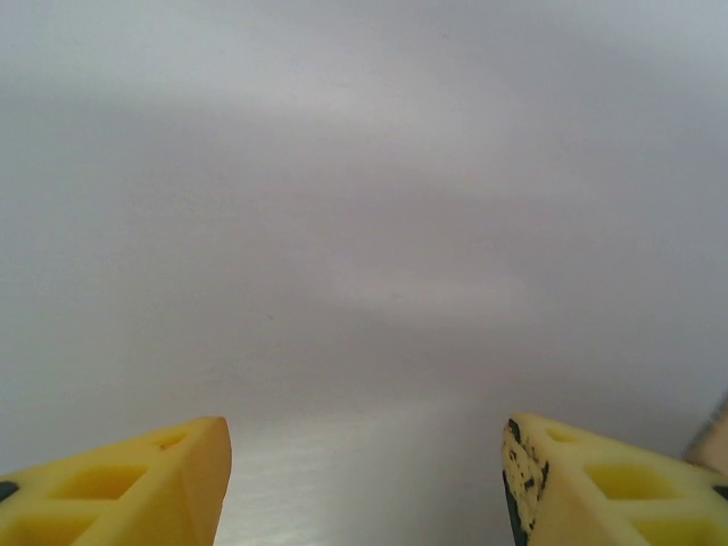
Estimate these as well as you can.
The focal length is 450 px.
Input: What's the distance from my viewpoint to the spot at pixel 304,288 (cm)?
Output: Roughly 12.9 centimeters
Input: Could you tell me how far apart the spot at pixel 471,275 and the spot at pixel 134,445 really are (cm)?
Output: Roughly 10.9 centimeters
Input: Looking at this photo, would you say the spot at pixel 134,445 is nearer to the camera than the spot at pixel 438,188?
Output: Yep
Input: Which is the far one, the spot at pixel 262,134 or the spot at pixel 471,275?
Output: The spot at pixel 471,275
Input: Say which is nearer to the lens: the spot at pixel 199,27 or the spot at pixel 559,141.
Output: The spot at pixel 199,27
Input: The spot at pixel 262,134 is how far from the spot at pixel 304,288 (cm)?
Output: Roughly 4.6 centimeters
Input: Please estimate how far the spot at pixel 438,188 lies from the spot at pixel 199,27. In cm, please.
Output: Roughly 8.5 centimeters
